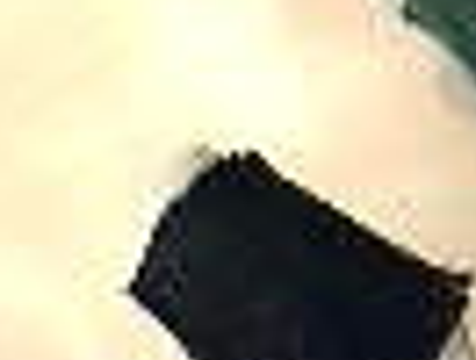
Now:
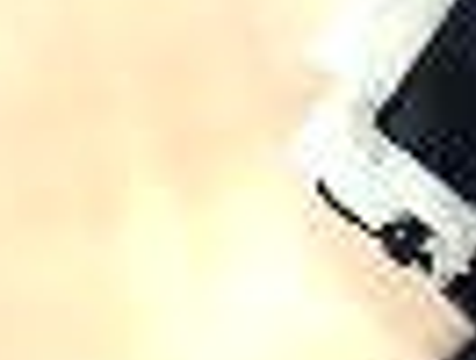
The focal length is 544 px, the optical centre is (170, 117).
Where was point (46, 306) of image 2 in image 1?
[26, 54]
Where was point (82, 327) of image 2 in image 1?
[72, 66]
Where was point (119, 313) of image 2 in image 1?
[109, 28]
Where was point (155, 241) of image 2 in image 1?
out of view
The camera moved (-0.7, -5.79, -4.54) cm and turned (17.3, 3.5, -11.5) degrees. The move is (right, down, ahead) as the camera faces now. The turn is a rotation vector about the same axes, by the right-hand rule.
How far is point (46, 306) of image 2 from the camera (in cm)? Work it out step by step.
Match in image 1: (26, 54)
Lens distortion: too large to triangulate
Depth by eye ≈ 22.1 cm
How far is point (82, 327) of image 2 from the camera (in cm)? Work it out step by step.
Match in image 1: (72, 66)
Lens distortion: too large to triangulate
Depth by eye ≈ 21.2 cm
